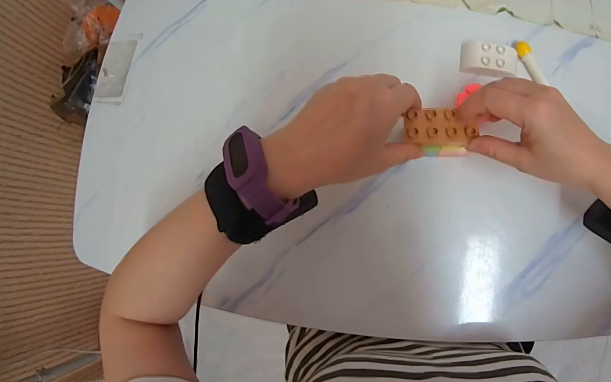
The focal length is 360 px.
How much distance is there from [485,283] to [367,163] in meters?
0.182

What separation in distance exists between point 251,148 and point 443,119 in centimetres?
16.0

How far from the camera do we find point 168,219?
0.818 ft

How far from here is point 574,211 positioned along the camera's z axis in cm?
28.7

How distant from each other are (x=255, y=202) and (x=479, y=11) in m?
0.319

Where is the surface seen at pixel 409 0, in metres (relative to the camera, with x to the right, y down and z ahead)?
(0.107, -0.215, 0.347)

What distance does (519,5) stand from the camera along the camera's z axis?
1.024ft

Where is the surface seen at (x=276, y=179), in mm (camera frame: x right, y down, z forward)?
(-18, -7, 224)

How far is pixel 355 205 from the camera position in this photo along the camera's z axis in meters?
0.346

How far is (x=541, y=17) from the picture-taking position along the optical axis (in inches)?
12.04

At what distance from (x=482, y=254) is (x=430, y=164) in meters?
0.102

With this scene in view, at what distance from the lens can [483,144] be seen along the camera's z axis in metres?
0.254

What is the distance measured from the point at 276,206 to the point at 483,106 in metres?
0.163

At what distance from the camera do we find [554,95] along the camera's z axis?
0.658ft

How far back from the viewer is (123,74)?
438 millimetres

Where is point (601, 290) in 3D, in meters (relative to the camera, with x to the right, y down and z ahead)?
(0.305, 0.117, 0.272)

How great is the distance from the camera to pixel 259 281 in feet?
1.206
